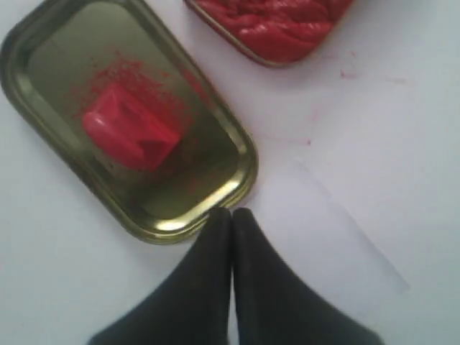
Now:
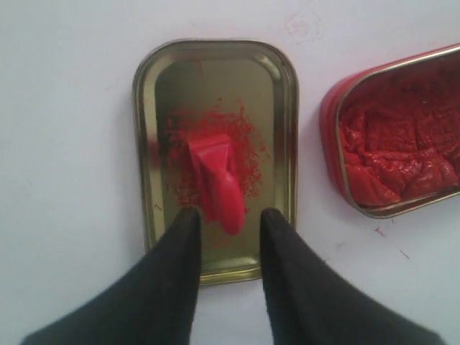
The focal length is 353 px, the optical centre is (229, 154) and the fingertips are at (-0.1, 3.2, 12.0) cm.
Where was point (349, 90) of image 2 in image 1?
out of view
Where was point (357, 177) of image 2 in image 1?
[266, 36]
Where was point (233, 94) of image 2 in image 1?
[100, 45]
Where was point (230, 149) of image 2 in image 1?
[121, 94]
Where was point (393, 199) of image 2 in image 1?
[323, 30]
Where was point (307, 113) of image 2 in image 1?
[178, 10]
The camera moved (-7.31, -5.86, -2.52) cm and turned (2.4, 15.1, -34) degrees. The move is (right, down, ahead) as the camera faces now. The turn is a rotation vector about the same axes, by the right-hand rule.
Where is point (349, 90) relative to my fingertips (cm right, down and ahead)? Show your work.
Same point in image 1: out of view, so can't triangulate
Estimated depth ≈ 20.0 cm
Right of the camera = (x - centre x) · depth / focal length = (349 - 229) · 20.0 / 353 = 6.8 cm
Down from the camera = (y - centre y) · depth / focal length = (90 - 154) · 20.0 / 353 = -3.6 cm
Offset = (right, down, depth) - fingertips = (6.8, -3.6, 20.0) - (-0.1, 3.2, 12.0) = (6.9, -6.8, 8.0) cm
Between the fingers? no
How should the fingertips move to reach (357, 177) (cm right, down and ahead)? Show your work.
Same point in image 1: (266, 36)
Lens distortion: small
Corrected for the turn = (266, 36) rotated by (-2.4, -15.1, 34) degrees = (232, 66)
Shift in x = 232 - 357 = -125 px
Pixels from centre = 232 - 229 = 3 px
Depth = (focal length · move right - pixels from centre · move ahead) / shift = (353 · (-7.31) - 3 · (-2.52)) / (-125) = (-2580.43 - (-7.56)) / (-125) = -2572.87 / (-125) = 20.6 cm
Right of the camera = (x - centre x) · depth / focal length = (357 - 229) · 20.6 / 353 = 7.5 cm
Down from the camera = (y - centre y) · depth / focal length = (177 - 154) · 20.6 / 353 = 1.3 cm
Offset = (right, down, depth) - fingertips = (7.5, 1.3, 20.6) - (-0.1, 3.2, 12.0) = (7.6, -1.9, 8.6) cm
Between the fingers? no
